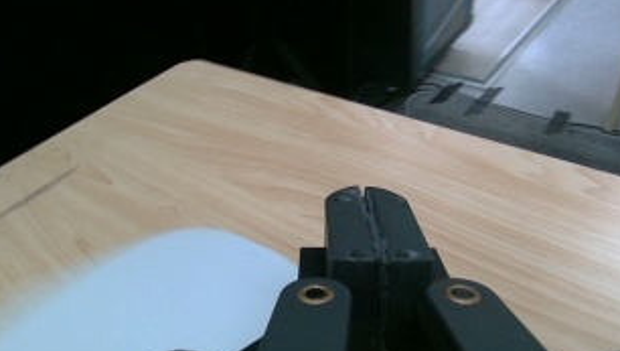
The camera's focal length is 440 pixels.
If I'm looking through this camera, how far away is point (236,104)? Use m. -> The camera is 0.450 m from point (236,104).
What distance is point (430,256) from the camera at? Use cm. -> That's 8.0 cm.
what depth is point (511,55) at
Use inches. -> I'd estimate 66.2 in.
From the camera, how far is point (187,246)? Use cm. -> 31.0 cm, roughly.
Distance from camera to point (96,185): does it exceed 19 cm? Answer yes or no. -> yes
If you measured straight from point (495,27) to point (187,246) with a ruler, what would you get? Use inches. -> ~75.4 in
